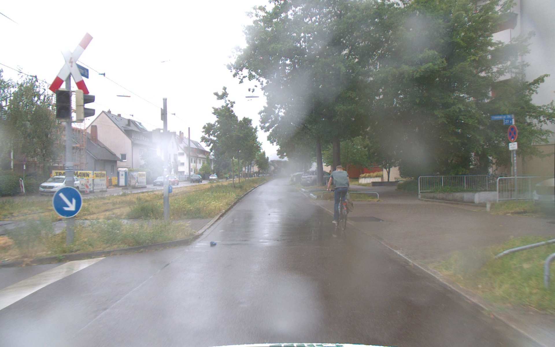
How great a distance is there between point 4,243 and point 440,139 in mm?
22042

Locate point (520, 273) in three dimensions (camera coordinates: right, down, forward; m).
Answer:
(3.19, 1.31, 6.25)

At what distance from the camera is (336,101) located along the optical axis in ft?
98.6

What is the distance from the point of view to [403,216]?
51.9 feet

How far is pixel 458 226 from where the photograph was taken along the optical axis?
12597mm

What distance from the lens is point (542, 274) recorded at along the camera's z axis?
19.1ft

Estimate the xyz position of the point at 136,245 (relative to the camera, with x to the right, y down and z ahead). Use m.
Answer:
(-2.89, 1.41, 9.25)

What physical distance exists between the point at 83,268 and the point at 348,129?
69.9 ft

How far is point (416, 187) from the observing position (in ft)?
94.7

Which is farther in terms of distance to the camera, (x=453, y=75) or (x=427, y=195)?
(x=453, y=75)

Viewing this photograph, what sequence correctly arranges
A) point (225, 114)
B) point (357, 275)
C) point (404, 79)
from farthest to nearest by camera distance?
1. point (225, 114)
2. point (404, 79)
3. point (357, 275)

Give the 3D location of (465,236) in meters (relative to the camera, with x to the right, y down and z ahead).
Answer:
(4.14, 1.42, 10.53)

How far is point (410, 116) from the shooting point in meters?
28.7

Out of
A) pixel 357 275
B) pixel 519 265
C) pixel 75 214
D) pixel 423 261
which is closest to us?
pixel 519 265

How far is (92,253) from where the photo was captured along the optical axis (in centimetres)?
852

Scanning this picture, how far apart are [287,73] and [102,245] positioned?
22.6 m

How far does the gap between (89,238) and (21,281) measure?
1.42m

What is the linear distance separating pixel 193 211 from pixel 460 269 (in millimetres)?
11132

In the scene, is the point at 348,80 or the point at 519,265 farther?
the point at 348,80

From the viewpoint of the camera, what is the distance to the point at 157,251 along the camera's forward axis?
9.35 m

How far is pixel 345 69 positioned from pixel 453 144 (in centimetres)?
789

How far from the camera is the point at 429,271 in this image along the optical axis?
723 cm
